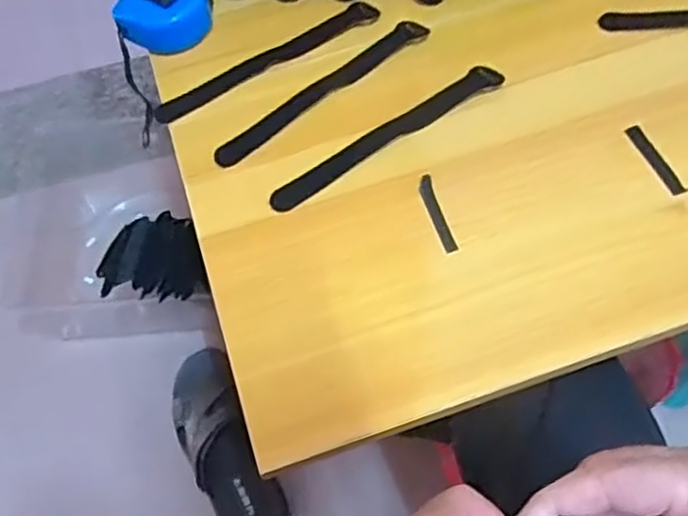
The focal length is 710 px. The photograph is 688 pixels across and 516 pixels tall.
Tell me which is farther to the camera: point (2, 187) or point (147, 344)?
point (2, 187)

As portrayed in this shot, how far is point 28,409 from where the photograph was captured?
97.2 cm

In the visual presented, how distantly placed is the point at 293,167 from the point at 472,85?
0.486 ft

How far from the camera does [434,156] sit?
50.8 centimetres

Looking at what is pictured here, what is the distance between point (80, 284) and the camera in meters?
1.06

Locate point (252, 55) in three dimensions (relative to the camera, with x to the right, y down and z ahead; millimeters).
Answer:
(-74, -163, 576)

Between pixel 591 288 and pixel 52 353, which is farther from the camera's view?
pixel 52 353

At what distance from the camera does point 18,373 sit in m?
1.00

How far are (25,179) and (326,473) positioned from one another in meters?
0.70

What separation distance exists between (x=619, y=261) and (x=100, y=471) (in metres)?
0.74

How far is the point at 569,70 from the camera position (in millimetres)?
530

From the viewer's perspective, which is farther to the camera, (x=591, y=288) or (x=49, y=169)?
(x=49, y=169)

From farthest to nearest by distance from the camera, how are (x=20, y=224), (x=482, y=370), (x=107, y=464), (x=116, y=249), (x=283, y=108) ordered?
1. (x=20, y=224)
2. (x=107, y=464)
3. (x=116, y=249)
4. (x=283, y=108)
5. (x=482, y=370)

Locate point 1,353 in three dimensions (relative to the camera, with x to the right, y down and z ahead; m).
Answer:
(-0.491, 0.137, 1.022)

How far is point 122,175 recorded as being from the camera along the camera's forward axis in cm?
115.2

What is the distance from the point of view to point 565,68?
0.53 m

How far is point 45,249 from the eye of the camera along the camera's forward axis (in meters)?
1.09

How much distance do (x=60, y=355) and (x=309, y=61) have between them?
2.137ft

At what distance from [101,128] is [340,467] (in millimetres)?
705

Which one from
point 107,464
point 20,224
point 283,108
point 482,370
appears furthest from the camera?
point 20,224

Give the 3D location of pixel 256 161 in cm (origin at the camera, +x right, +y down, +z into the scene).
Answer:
(-6.3, -7.0, 51.6)

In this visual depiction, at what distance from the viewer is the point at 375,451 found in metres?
0.88

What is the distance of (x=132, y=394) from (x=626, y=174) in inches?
28.41
